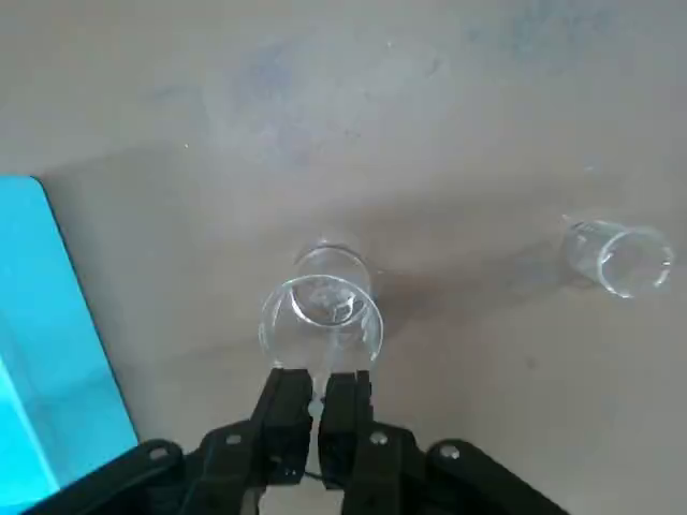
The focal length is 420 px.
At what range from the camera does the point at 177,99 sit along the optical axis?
1.054 ft

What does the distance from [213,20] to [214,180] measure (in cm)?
11.8

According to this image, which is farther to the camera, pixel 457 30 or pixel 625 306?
pixel 625 306

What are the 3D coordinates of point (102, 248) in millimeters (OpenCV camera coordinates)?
(-208, -12, 351)

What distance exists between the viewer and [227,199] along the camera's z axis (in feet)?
1.11

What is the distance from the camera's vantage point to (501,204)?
1.096 feet

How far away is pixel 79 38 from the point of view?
312 mm

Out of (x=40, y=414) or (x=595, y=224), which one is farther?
(x=595, y=224)

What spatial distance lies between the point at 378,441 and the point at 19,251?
32.5 centimetres

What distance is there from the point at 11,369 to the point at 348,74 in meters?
0.31

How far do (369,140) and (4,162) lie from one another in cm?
29.8

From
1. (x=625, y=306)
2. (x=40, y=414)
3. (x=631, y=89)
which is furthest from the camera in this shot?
(x=625, y=306)

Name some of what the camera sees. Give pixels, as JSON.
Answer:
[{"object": "glass rod", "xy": [319, 396]}]

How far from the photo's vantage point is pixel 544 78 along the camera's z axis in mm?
311

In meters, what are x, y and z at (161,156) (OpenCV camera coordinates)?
(-0.149, -0.085, 0.332)

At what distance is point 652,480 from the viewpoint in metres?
0.39

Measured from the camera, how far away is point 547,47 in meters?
0.31

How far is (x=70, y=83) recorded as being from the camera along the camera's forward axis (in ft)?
1.05
